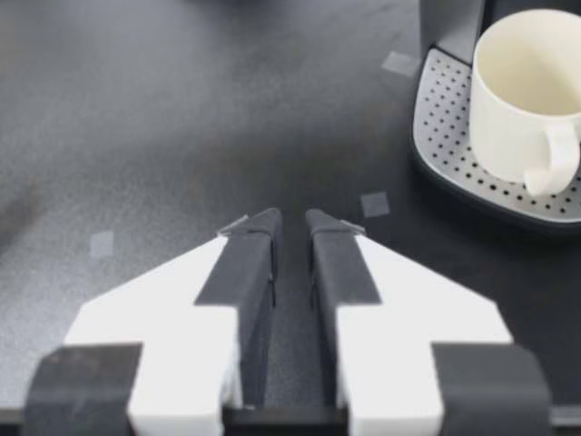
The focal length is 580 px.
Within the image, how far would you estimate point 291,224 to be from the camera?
0.438 meters

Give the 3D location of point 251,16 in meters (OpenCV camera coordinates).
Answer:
(-0.034, -0.196, 0.538)

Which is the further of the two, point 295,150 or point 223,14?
point 223,14

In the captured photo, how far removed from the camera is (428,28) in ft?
1.436

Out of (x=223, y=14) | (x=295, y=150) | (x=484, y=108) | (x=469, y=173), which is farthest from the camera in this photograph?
(x=223, y=14)

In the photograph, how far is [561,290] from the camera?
38.7cm

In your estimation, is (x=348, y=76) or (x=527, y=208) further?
(x=348, y=76)

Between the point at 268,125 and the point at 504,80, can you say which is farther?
the point at 268,125

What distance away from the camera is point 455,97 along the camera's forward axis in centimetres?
42.7

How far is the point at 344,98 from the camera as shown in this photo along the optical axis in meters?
0.482

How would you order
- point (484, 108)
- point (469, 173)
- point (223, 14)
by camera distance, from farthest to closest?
point (223, 14) → point (469, 173) → point (484, 108)

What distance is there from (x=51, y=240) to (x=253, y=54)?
236 mm

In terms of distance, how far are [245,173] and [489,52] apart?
203 millimetres

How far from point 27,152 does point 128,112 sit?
96 millimetres

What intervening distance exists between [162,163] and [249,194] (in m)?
0.082

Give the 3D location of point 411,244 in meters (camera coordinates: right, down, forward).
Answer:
(0.090, 0.013, 0.417)

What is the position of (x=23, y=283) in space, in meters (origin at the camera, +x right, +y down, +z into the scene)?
(-0.207, 0.045, 0.454)

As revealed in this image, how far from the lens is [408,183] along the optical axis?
44.0 centimetres

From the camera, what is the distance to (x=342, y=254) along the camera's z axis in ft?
0.299

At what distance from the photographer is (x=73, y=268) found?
0.452m

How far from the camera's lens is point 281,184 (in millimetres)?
456

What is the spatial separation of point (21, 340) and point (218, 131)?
0.225m

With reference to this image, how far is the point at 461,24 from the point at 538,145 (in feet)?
0.408
